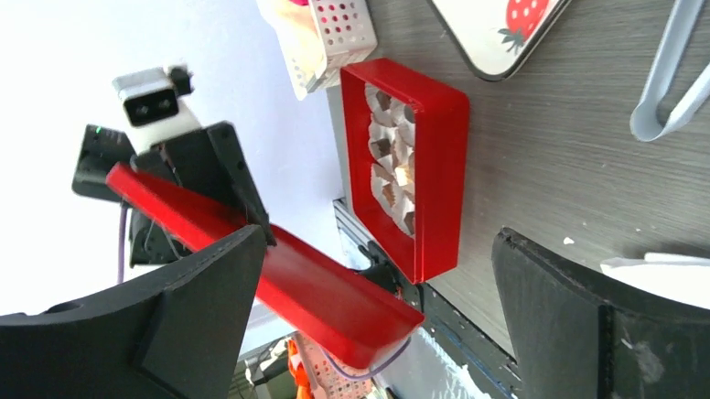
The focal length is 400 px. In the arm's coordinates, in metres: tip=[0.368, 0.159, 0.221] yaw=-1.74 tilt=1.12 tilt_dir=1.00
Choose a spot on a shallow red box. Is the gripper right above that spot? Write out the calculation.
Shallow red box: pixel (424, 256)
Spot straight below the gripper: (688, 134)
Offset right in the picture ~ -0.206 m
Offset up in the picture ~ -0.228 m
Picture right, in the arm's axes = (cos(yaw), sin(yaw)) = (cos(-1.74), sin(-1.74)) = (-0.168, -0.986)
Picture up, in the arm's axes = (-sin(yaw), cos(yaw)) = (0.986, -0.168)
Move = offset right * picture right + offset up * picture up = -0.206 * (-0.168, -0.986) + (-0.228) * (0.986, -0.168) = (-0.190, 0.241) m
Goal = tip + move = (0.368, 0.159) + (-0.190, 0.241) = (0.178, 0.400) m
Length of the move = sqrt((-0.190)**2 + 0.241**2) = 0.307 m
Lined up (within 0.02 m)? 0.307 >= 0.02, so no
